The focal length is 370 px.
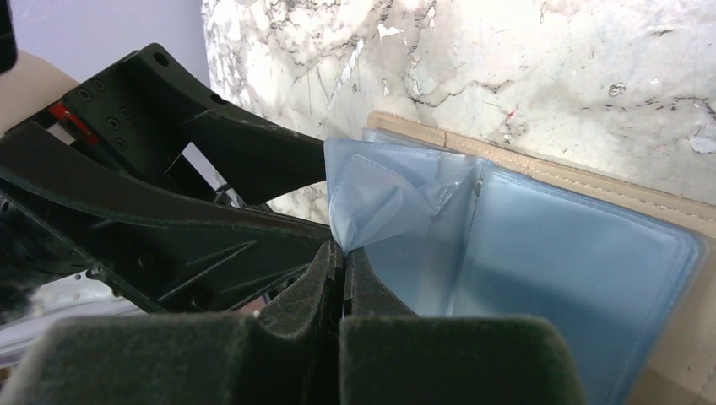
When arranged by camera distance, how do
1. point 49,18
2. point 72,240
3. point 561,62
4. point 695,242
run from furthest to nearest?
point 49,18 → point 72,240 → point 561,62 → point 695,242

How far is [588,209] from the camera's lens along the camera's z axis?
100 millimetres

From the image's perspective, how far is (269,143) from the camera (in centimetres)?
19.0

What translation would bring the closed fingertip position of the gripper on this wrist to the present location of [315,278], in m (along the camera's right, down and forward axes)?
(-0.007, 0.002, -0.048)

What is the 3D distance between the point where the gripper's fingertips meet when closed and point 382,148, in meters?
0.04

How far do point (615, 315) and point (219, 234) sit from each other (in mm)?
135

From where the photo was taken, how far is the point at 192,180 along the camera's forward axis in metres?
0.20

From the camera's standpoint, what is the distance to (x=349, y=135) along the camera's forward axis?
0.729 feet

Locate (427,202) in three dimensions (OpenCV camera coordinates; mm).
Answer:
(25, -1, 136)

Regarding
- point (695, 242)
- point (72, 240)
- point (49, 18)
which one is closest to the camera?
point (695, 242)

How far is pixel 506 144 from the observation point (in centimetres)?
12.7

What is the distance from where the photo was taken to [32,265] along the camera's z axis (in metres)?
0.18

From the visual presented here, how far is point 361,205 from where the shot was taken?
136mm

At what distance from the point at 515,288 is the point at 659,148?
5.8cm

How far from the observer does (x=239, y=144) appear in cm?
19.1

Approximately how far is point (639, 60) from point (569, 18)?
0.02 metres

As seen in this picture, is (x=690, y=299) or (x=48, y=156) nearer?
(x=690, y=299)

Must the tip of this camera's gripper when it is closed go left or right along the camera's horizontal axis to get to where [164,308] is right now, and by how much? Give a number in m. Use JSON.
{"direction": "left", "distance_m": 0.078}

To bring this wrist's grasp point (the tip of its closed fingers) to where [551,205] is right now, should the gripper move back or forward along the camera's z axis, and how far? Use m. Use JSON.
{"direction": "back", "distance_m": 0.040}

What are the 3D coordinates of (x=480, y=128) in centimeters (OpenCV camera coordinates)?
(4.5, -2.8, 13.6)

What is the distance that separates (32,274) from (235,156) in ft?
0.40

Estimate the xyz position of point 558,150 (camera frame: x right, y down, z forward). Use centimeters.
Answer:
(6.1, -1.6, 11.1)

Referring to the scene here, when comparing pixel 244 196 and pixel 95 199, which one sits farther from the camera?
pixel 244 196

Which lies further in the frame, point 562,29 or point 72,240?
point 72,240

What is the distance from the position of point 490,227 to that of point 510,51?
5.9cm

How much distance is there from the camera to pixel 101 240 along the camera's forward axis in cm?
13.7

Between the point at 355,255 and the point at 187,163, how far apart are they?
0.13 m
